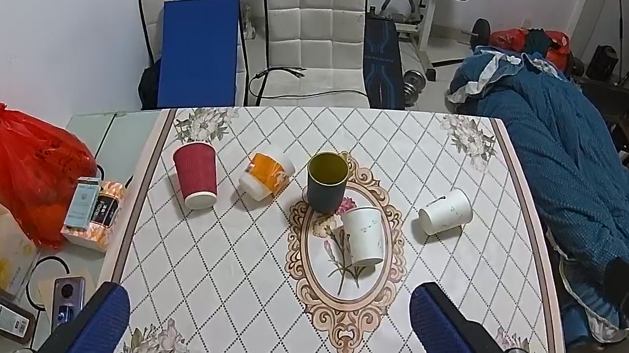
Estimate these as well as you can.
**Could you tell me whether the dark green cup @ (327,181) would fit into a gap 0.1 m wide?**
Yes

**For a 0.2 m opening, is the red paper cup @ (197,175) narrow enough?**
Yes

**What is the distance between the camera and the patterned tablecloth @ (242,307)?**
It's about 0.534 m away.

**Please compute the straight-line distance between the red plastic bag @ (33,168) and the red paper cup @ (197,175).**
Close to 0.333 m.

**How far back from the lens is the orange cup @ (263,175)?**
Maybe 0.608 m.

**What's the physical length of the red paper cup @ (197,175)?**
I make the red paper cup @ (197,175) about 0.130 m.

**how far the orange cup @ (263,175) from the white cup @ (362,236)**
Straight line: 0.201 m.

